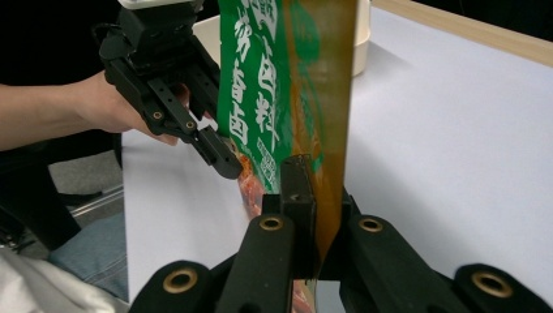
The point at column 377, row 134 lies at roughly 30.8 centimeters from the camera.
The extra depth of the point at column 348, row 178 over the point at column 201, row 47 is 4.5 centimeters.
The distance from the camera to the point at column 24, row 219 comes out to 47.8 centimeters.
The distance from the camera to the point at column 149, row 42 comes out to 18.9 centimeters.
